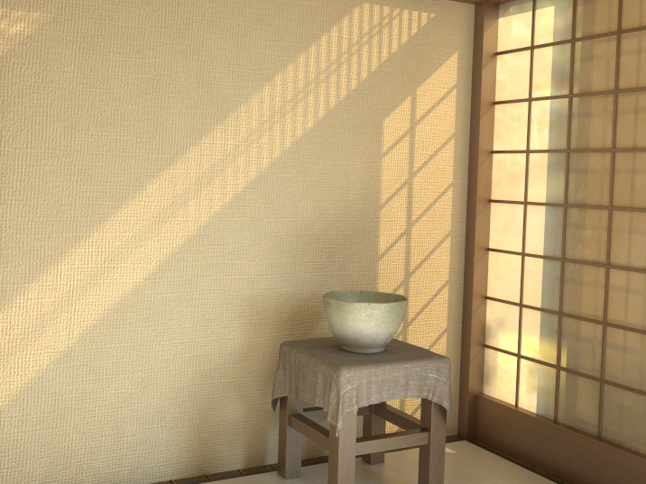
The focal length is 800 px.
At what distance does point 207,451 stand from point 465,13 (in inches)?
97.0

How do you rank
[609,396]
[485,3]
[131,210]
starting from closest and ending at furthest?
[131,210], [609,396], [485,3]

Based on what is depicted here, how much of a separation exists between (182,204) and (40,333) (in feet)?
2.54

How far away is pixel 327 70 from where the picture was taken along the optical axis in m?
3.68

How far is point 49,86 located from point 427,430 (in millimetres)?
2056

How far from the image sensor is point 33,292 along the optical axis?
3119 millimetres

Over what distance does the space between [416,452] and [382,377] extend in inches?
36.2

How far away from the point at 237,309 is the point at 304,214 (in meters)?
0.53

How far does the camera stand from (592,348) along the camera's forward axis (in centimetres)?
357

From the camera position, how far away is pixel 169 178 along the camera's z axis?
3.35m

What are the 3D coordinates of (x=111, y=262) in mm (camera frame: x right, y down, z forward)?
(-865, 84, 3259)

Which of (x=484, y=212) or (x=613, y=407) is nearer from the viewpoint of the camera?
(x=613, y=407)

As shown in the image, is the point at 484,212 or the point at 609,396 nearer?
the point at 609,396

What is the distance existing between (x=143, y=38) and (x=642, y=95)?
2.07 metres

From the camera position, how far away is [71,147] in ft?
10.3

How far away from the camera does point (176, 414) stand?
3.46 meters

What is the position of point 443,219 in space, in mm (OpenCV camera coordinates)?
(611, -116, 4078)

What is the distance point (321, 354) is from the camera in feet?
10.8

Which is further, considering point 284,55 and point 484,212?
point 484,212

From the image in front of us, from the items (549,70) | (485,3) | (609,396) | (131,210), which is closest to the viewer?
(131,210)

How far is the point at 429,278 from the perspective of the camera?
4.07 m

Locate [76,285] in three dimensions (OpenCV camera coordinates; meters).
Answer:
(-0.99, 0.17, 3.20)

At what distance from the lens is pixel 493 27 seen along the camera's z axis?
4034 millimetres
